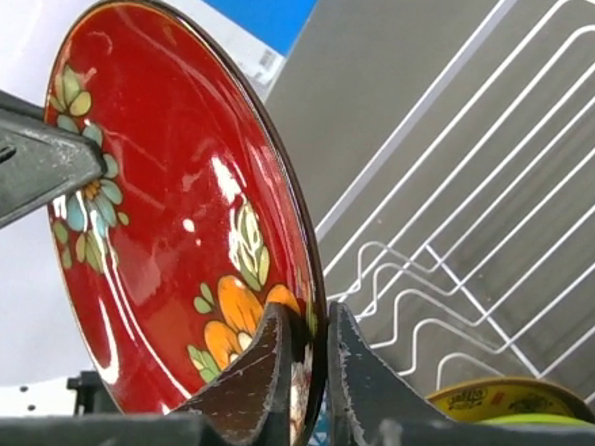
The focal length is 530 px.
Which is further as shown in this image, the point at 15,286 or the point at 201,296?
the point at 15,286

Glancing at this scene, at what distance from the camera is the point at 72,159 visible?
8.14 inches

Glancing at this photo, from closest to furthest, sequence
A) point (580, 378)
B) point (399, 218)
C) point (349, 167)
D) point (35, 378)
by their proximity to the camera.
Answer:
point (580, 378) < point (399, 218) < point (349, 167) < point (35, 378)

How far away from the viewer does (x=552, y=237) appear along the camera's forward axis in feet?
1.254

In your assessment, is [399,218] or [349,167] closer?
[399,218]

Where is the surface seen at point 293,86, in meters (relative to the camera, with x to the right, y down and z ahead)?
(-0.005, -0.184, 0.726)

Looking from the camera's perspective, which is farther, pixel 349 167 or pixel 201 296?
pixel 349 167

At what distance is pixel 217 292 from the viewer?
0.563 feet

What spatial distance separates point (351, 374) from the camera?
0.301 feet

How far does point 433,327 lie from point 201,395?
0.374 metres

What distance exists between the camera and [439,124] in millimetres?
506

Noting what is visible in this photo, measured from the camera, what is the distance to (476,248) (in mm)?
427

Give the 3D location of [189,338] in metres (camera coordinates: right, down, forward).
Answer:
(-0.038, 0.041, 0.190)

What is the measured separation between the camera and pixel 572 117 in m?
0.405

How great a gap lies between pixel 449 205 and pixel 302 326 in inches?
14.53

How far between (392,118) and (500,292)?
0.235 m

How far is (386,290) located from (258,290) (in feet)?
1.130

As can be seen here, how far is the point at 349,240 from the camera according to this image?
540mm

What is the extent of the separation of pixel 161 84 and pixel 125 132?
32 mm

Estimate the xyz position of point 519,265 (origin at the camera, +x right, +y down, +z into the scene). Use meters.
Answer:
(0.169, 0.032, 0.394)

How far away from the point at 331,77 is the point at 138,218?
510mm

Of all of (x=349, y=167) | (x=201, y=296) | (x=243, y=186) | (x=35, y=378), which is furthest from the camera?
(x=35, y=378)

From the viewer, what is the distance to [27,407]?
49.5 cm
